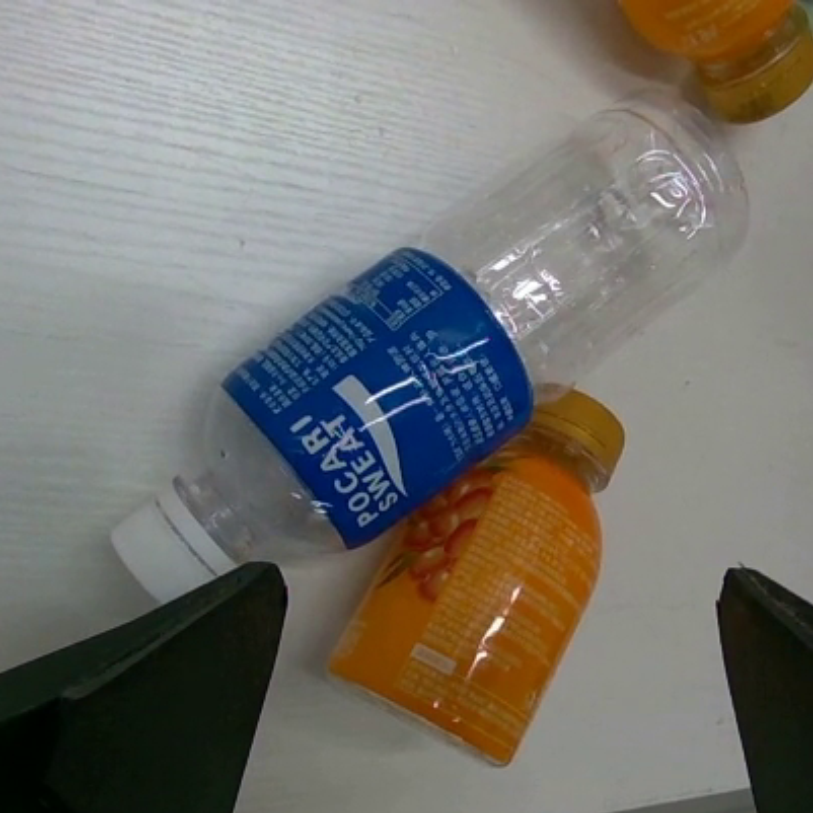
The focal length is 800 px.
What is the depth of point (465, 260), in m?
0.226
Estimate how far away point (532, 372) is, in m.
0.235
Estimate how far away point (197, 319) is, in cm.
23.5
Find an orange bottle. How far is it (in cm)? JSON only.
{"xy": [463, 627], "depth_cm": 21.9}
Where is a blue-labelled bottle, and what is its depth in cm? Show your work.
Location: (422, 365)
Edges: (365, 272), (495, 448)
Span in the image = √((495 − 365)² + (448 − 272)²) = 219 px
Actual span ≈ 5.9 cm
Distance from the camera = focal length × actual span / span in the image = 800 × 5.9 / 219 = 21.6 cm
